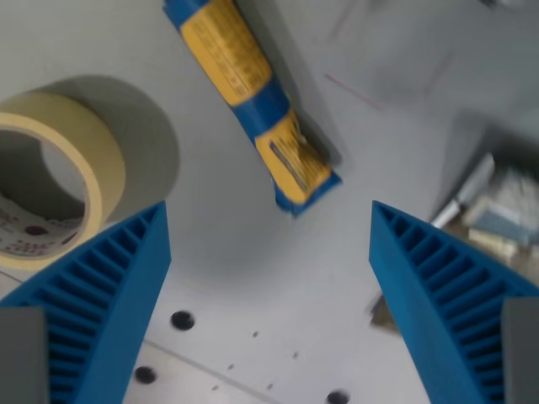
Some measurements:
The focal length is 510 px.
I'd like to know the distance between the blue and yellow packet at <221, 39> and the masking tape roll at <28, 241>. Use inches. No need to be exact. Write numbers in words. Seven inches.
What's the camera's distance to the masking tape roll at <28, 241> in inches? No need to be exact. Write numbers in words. Twelve inches.
